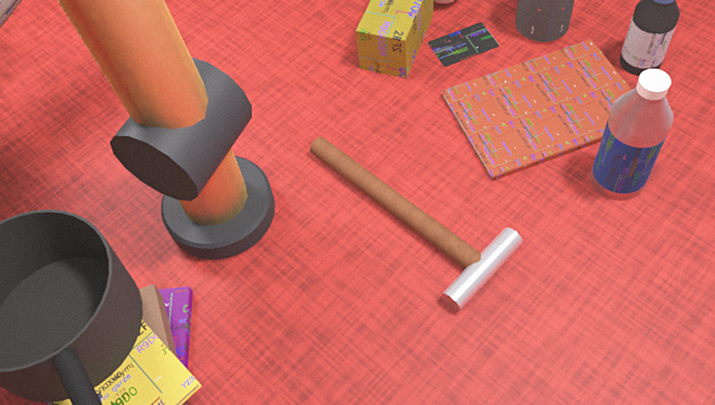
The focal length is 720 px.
Relative to the camera, the hammer at x=427, y=227 sits at a depth of 0.829 metres.
The camera's distance to the book at x=537, y=108 comes out to 0.926 metres.
The camera sees the card at x=463, y=44 at a depth of 1.011 metres.
The front-to-back separation from the spot at pixel x=166, y=373 back to the spot at pixel x=517, y=25 is 0.280 metres.
Looking through the camera, the box at x=392, y=35 is about 0.932 metres away.
Behind the spot at pixel x=205, y=191, at a greater camera distance, sits the spot at pixel x=424, y=27, by 0.226 metres.
Comparing how far the spot at pixel x=56, y=298 and the spot at pixel x=35, y=380 are from the camera, the nearer is the spot at pixel x=35, y=380.
In camera coordinates, the spot at pixel x=158, y=359 has a depth of 0.735 metres.
